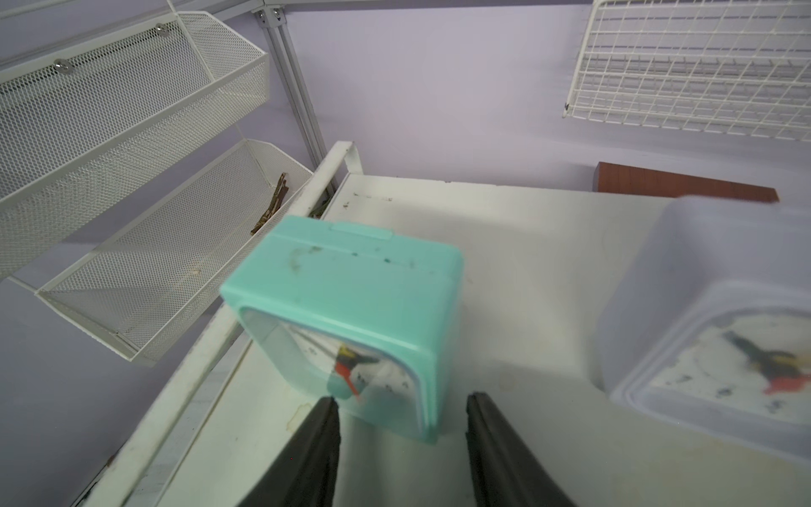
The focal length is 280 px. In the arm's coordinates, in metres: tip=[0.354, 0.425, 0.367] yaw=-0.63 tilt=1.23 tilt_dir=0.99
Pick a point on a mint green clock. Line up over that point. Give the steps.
Mint green clock: at (342, 296)
Going straight down, the gripper lands at: (402, 409)
Error right in the image ≈ -0.008 m
Error up in the image ≈ 0.010 m
Image right, in the arm's axes = (cos(yaw), sin(yaw)) = (cos(-0.63), sin(-0.63)) = (0.808, -0.589)
Image up, in the arm's axes = (-sin(yaw), cos(yaw)) = (0.589, 0.808)
Move = error right * image right + error up * image up = -0.008 * (0.808, -0.589) + 0.010 * (0.589, 0.808) = (-0.001, 0.013) m
New position = tip + move = (0.354, 0.425) + (-0.001, 0.013) = (0.353, 0.438) m
Length of the move = sqrt((-0.001)^2 + 0.013^2) = 0.013 m
Lined up before the move (within 0.02 m)? 0.013 < 0.02, so yes
